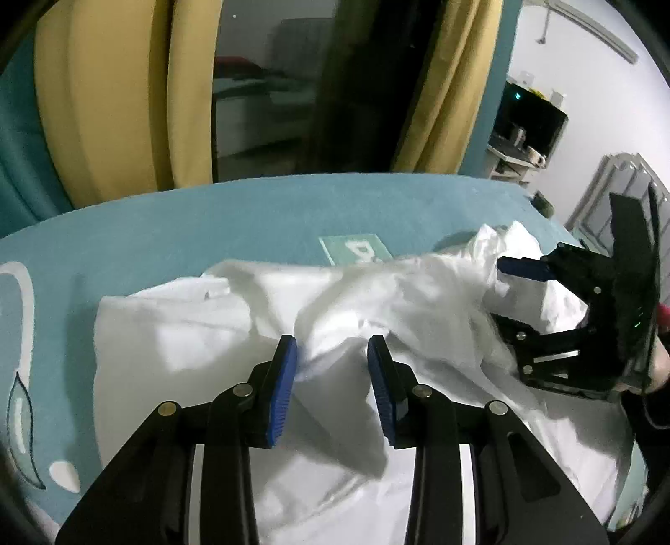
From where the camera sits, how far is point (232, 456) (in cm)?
4.9

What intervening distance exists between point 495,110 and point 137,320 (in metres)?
1.20

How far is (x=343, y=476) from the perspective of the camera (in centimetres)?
10.6

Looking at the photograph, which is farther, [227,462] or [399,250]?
[399,250]

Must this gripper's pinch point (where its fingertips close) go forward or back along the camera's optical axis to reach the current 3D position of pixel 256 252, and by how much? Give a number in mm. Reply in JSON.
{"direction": "forward", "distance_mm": 76}

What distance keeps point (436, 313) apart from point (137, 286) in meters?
0.23

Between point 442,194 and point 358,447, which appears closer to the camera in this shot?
point 358,447

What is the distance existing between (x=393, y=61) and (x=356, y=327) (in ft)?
3.12

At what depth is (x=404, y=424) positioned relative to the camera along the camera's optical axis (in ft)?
0.22

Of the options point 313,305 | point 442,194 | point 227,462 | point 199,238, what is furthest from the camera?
point 442,194

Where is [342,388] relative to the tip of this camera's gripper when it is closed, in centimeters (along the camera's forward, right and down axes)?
(0.8, 0.6, 2.9)

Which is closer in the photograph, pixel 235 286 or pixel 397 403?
pixel 397 403

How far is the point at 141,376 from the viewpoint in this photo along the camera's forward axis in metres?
0.12

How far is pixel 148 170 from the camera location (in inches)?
10.30

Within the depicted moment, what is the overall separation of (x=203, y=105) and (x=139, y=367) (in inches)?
11.09

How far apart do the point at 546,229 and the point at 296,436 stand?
0.53 metres

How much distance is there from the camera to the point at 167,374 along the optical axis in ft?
0.41

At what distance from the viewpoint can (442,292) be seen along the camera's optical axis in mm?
186

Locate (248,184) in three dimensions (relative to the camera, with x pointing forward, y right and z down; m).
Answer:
(0.271, -0.095, -0.105)

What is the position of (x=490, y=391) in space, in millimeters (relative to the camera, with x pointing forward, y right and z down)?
(145, 112, 81)

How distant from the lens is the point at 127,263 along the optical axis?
170 mm

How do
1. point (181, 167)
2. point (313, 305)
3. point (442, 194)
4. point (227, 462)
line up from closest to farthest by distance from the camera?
point (227, 462) → point (313, 305) → point (181, 167) → point (442, 194)

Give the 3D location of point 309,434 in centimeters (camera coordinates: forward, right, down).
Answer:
(12.1, -1.2, 8.5)

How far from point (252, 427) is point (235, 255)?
0.16 meters

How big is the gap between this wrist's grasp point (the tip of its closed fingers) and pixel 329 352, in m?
0.02

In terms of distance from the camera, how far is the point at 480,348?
168 millimetres

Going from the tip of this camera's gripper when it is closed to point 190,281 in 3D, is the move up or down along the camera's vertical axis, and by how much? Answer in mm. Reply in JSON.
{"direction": "up", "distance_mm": 32}
